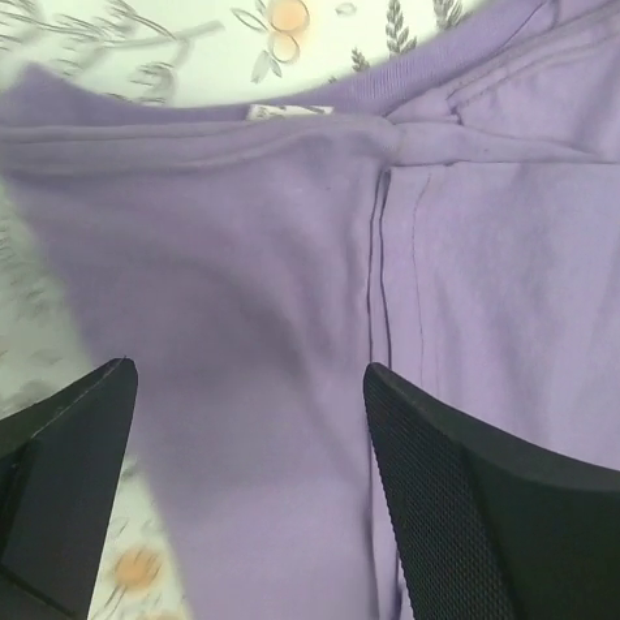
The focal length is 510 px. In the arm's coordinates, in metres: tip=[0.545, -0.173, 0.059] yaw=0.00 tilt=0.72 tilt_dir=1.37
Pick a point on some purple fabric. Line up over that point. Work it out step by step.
Purple fabric: pixel (456, 229)
Spot straight below the gripper: (228, 342)
Error right in the image ~ 0.085 m
Error up in the image ~ 0.041 m
Image right, in the arm's axes = (cos(yaw), sin(yaw)) = (cos(0.00), sin(0.00)) = (1.000, 0.000)
Image up, in the arm's axes = (-sin(yaw), cos(yaw)) = (0.000, 1.000)
Move = error right * image right + error up * image up = 0.085 * (1.000, 0.000) + 0.041 * (0.000, 1.000) = (0.085, 0.041) m
New position = tip + move = (0.545, -0.173) + (0.085, 0.041) = (0.630, -0.132) m
Length of the move = sqrt(0.085**2 + 0.041**2) = 0.094 m
Lined up before moving (within 0.02 m)? 0.094 >= 0.02, so no
